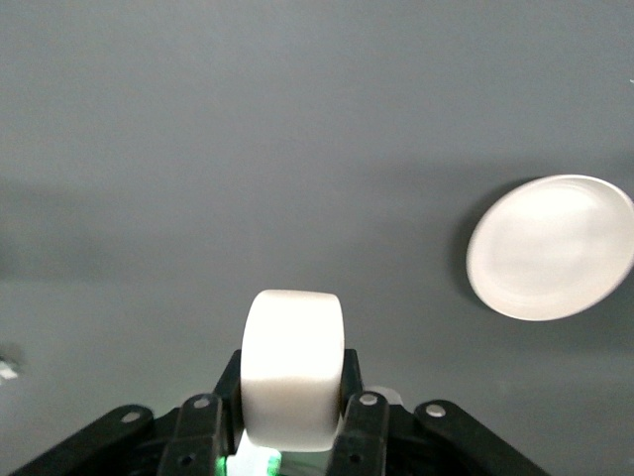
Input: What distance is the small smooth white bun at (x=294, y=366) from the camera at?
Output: 131 mm
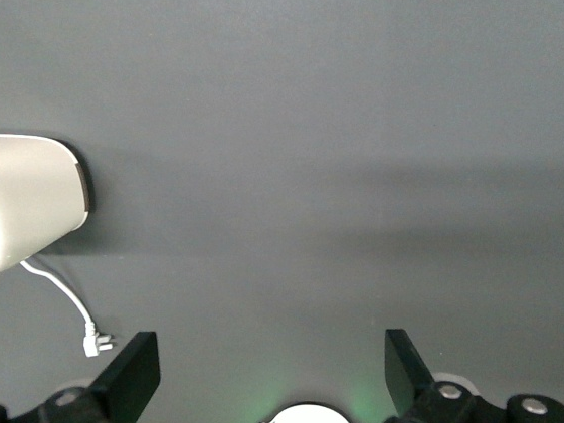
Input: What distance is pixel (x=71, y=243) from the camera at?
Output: 588 mm
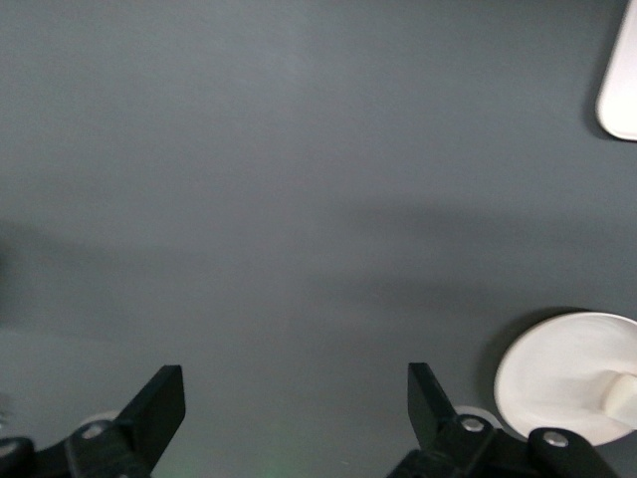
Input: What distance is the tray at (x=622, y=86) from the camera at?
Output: 381 mm
